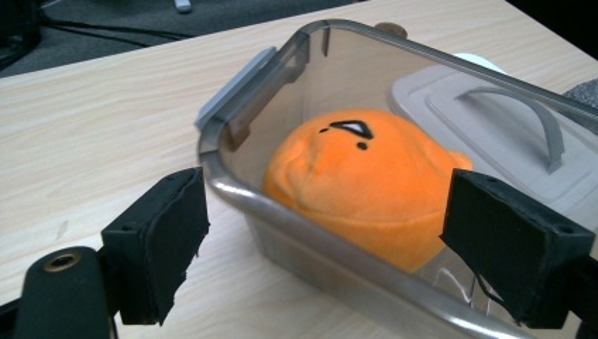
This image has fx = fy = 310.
Need depth of the orange plush toy at pixel (360,184) from the camera. [inches] Number only.
=> 6.1
Range to the spot at pixel (44,44) in inches? Number only.
=> 52.6
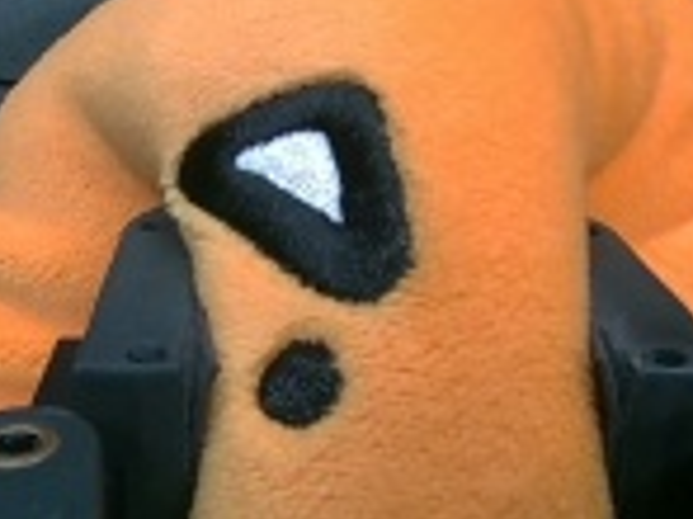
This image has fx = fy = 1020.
Need depth of the plush at pixel (384,356) from the camera. [inches] Number only.
=> 3.3
Range to the spot at pixel (586,483) in inches? Number only.
=> 3.2
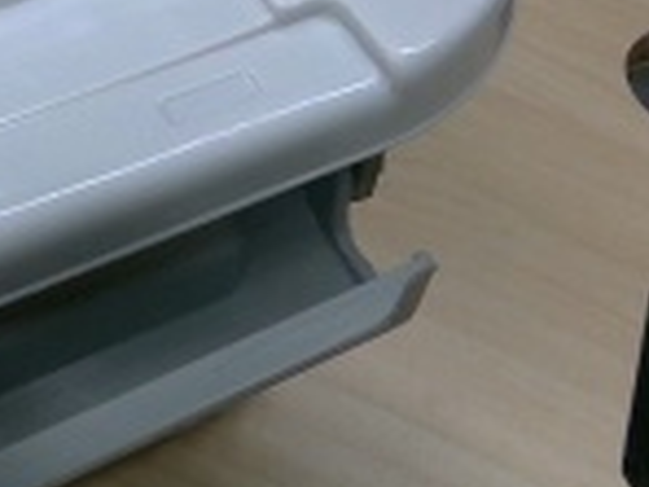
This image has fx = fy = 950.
Need depth of the spot at pixel (620,361) from the camera. [inches] Number only.
=> 9.9
Range to the spot at pixel (458,41) in inches? Number only.
=> 4.0
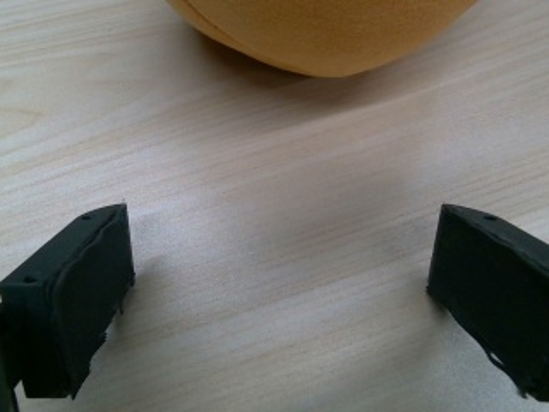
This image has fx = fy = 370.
Need depth of the plush at pixel (323,30) from the camera. [inches] Number only.
=> 3.8
Range to the spot at pixel (534,146) in inches? Number only.
=> 5.1
